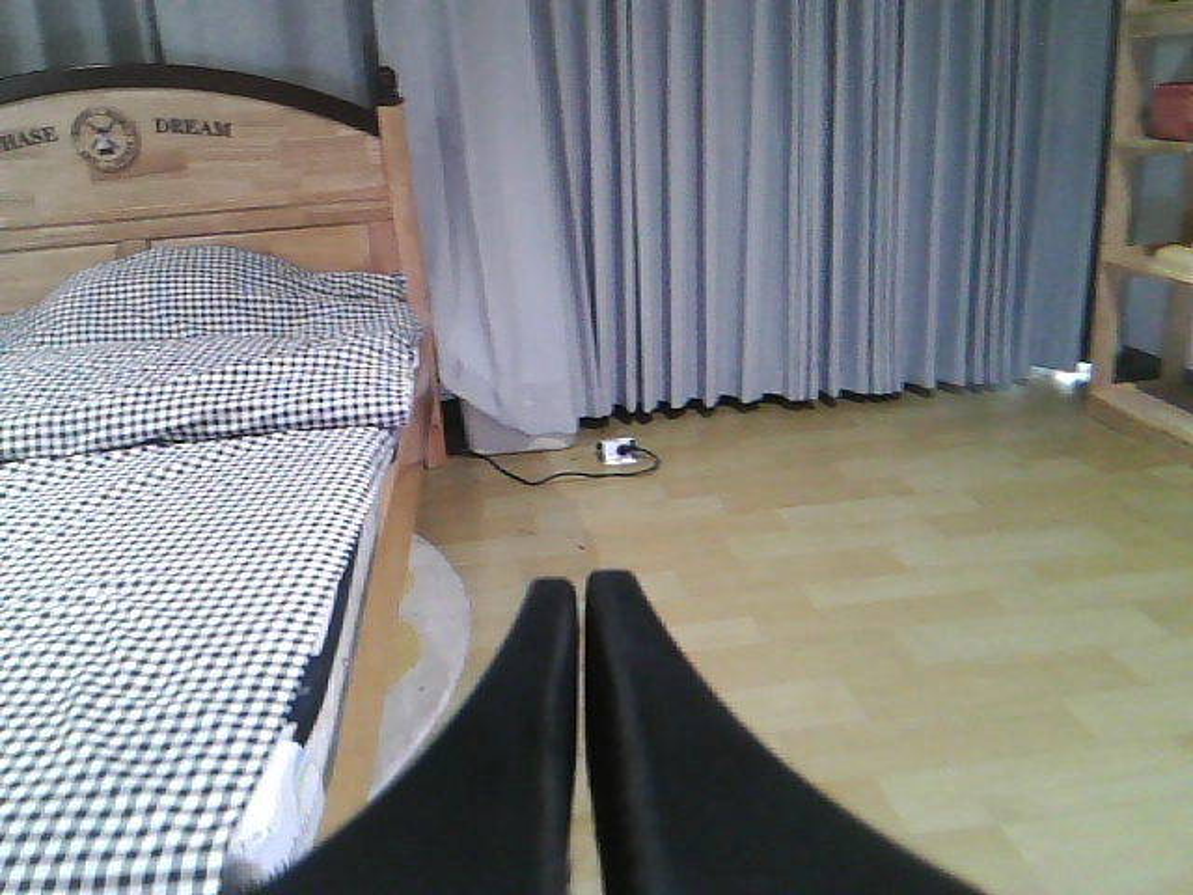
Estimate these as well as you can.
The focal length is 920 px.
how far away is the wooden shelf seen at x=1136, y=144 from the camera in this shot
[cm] 267.4cm
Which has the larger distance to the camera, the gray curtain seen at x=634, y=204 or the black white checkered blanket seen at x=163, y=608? the gray curtain
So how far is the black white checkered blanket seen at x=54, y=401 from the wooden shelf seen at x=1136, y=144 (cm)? 283.0cm
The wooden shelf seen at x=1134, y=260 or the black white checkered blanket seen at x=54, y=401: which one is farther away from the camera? the wooden shelf
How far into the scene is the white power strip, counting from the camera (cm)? 247.4cm
